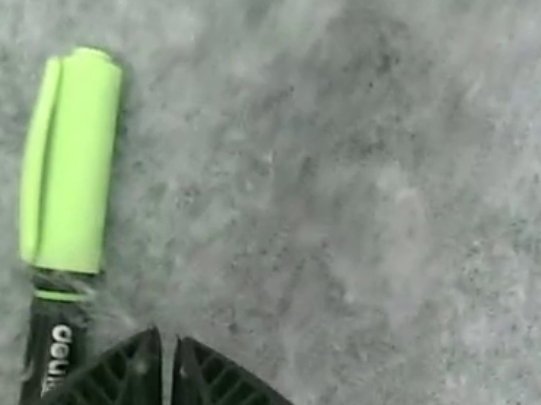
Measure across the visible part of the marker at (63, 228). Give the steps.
Physical size ≈ 1.5 cm
Opposite edges: (20, 224), (102, 233)
Size in the image = √((102 - 20)² + (233 - 224)²) = 82 px
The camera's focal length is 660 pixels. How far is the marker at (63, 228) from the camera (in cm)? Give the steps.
Depth = focal length × physical size / size in the image = 660 × 1.5 / 82 = 12.1 cm
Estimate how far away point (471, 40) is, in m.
0.15
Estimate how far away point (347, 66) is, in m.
0.14
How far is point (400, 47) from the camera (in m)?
0.14
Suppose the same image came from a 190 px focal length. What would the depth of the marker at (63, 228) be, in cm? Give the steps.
Depth = focal length × physical size / size in the image = 190 × 1.5 / 82 = 3.5 cm
